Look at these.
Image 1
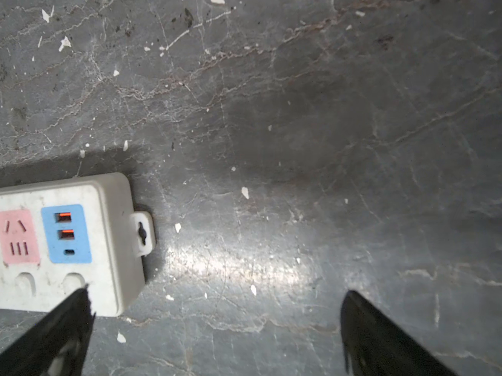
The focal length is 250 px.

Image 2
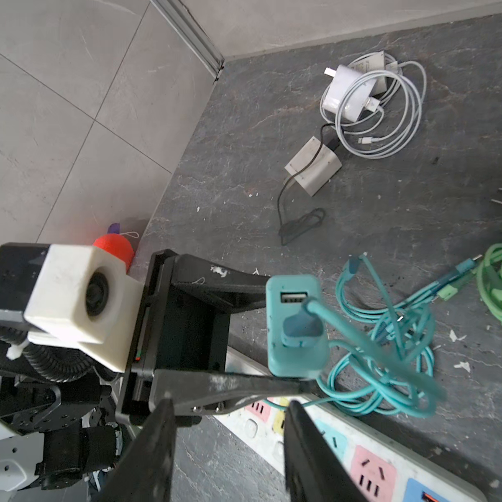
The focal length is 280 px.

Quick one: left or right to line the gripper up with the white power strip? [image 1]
left

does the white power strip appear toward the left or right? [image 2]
right

